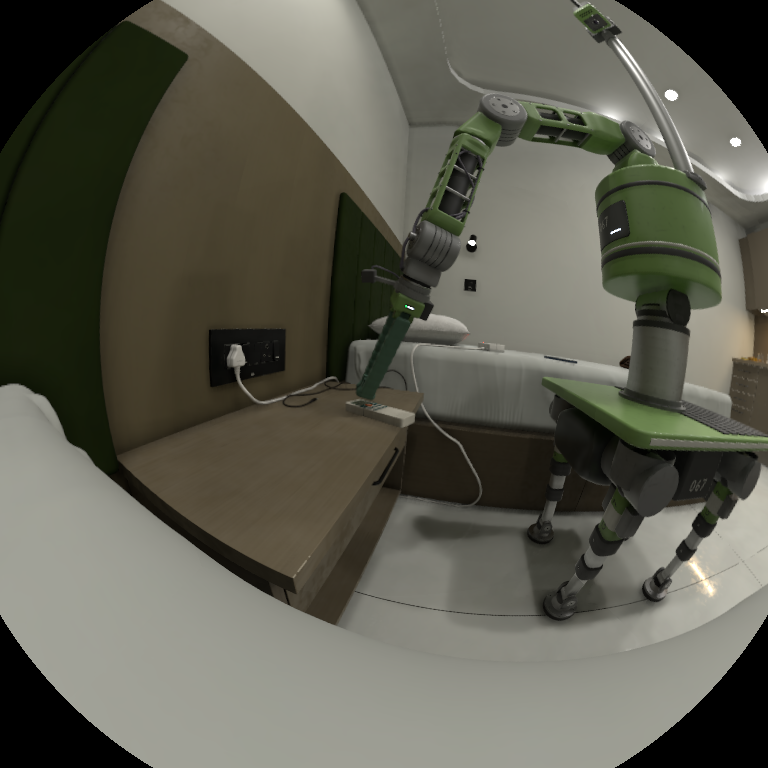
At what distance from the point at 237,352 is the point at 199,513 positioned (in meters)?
0.351

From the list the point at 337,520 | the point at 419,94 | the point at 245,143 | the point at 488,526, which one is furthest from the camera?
the point at 419,94

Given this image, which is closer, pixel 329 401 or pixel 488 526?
pixel 329 401

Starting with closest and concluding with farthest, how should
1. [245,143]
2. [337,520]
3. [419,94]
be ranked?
[337,520]
[245,143]
[419,94]

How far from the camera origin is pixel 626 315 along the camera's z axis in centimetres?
148.3

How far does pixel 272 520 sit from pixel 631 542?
112.8 centimetres

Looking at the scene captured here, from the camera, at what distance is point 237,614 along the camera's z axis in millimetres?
31

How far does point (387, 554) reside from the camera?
0.663 meters

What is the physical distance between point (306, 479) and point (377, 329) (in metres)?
0.890

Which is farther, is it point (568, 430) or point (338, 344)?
point (338, 344)

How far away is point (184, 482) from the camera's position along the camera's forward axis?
0.250 meters

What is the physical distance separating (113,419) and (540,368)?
1098 mm

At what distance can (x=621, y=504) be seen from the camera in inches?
12.06

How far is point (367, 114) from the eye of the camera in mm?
899

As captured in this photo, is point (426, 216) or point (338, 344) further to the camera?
point (338, 344)

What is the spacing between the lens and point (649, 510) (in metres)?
0.241

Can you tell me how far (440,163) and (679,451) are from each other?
2399 millimetres

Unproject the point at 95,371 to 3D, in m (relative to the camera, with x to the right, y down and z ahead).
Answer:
(-0.373, -0.016, 0.205)

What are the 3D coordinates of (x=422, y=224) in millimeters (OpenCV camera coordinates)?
(65, -271, 401)

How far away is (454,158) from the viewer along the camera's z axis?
1.178ft

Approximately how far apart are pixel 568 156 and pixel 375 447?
275.7cm

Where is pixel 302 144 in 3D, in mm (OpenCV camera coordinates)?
(-235, -690, 536)

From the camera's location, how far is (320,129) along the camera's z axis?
0.622 m
